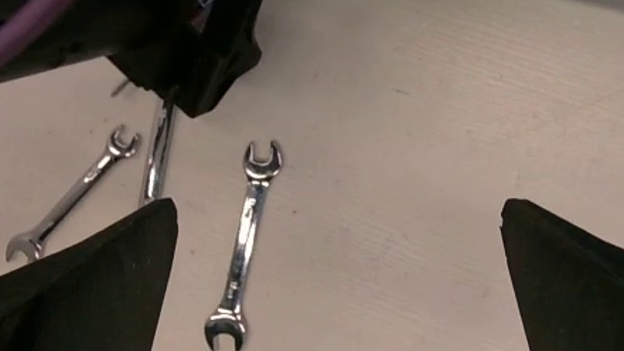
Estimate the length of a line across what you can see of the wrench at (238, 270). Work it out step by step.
Actual size: about 12.6 cm
Edge pixels: (225, 332), (261, 162)
Apparent size = sqrt((261 - 225)^2 + (332 - 162)^2) = 174 px
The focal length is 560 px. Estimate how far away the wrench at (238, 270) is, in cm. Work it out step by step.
Distance = focal length * actual size / apparent size = 560 * 12.6 / 174 = 40.6 cm
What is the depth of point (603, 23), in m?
0.357
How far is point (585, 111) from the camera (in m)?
0.358
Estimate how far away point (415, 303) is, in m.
0.377
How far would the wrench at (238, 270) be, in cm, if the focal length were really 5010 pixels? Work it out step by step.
Distance = focal length * actual size / apparent size = 5010 * 12.6 / 174 = 362.8 cm
